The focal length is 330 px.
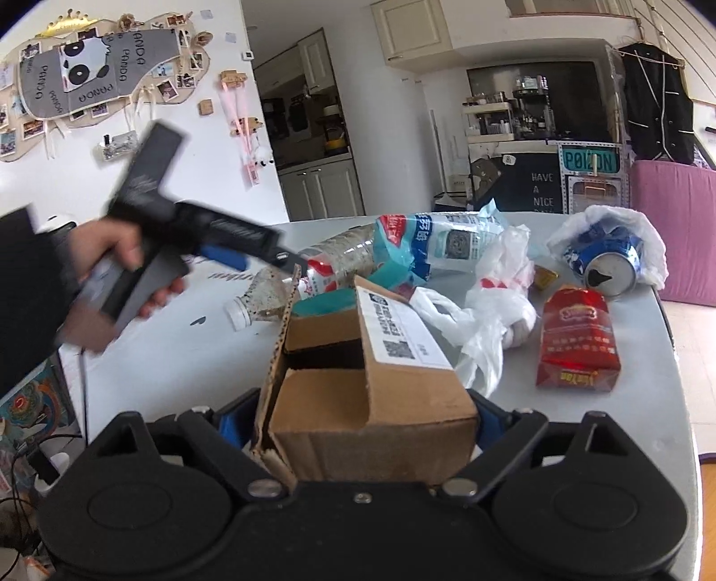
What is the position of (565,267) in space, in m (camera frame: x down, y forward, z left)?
(-0.042, 0.298, -0.207)

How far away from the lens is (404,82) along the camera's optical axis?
1939 mm

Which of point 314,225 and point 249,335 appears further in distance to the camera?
point 314,225

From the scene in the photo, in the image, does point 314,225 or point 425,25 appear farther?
point 425,25

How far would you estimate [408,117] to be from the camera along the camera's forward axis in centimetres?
203.6

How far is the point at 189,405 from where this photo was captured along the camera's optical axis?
24.5 centimetres

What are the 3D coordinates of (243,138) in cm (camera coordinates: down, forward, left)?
(-67.9, 114.0, 48.9)

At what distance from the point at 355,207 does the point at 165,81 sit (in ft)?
5.947

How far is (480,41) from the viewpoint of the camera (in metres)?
1.355

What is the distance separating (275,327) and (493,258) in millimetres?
224

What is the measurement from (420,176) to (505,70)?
103.9cm

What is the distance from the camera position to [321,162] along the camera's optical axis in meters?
2.461

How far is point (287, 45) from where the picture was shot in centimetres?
202.7

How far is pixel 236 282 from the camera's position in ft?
1.715

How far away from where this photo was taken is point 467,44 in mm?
1405

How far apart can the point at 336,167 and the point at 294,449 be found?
2586mm

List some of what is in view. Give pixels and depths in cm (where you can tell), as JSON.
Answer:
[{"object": "open cardboard box", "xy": [358, 380]}, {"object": "blue can", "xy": [603, 255], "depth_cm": 22.8}]

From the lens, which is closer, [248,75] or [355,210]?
[248,75]
